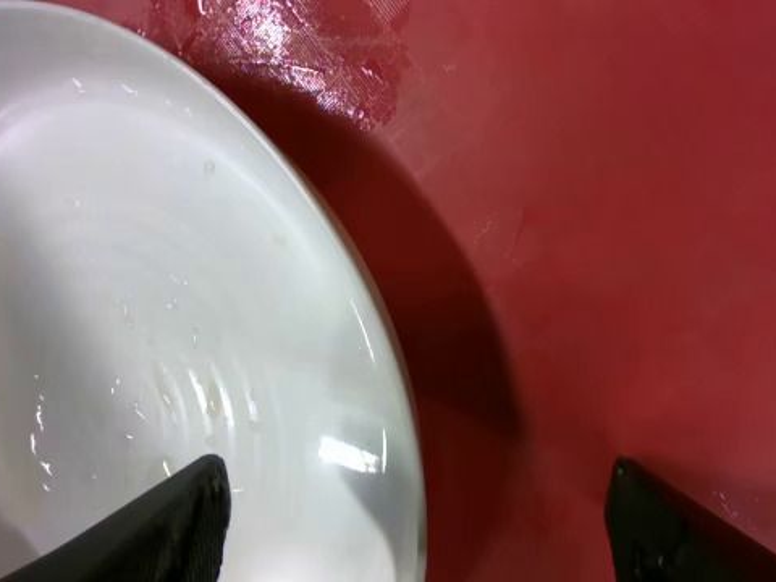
Q1. Guess how far the white plate at x=117, y=324 is from the lens. [millimeters]
A1. Depth: 120 millimetres.

Q2. Lateral offset direction of the white plate at x=117, y=324 relative to the TCP: left or right?
A2. left

